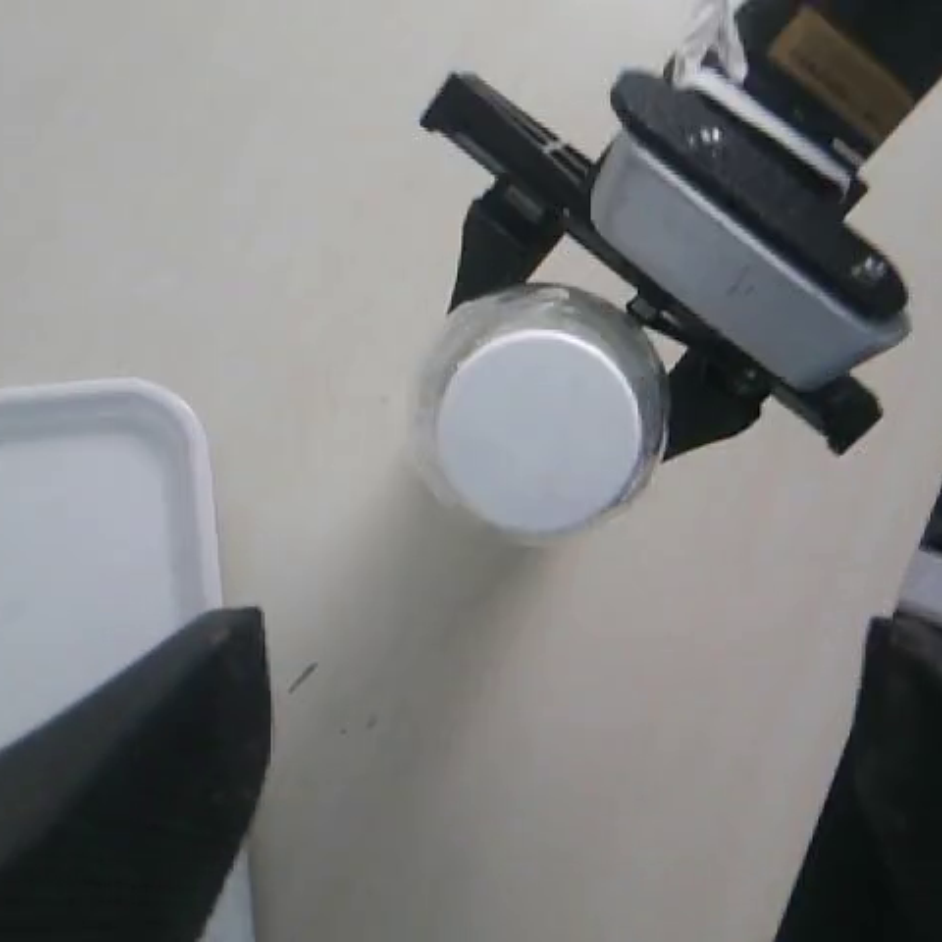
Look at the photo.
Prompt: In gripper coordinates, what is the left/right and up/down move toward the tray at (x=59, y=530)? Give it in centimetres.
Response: Left: 19.4 centimetres, down: 9.5 centimetres

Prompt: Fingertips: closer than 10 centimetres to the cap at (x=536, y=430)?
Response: Yep

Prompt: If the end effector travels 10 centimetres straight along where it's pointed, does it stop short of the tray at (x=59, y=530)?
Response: Yep

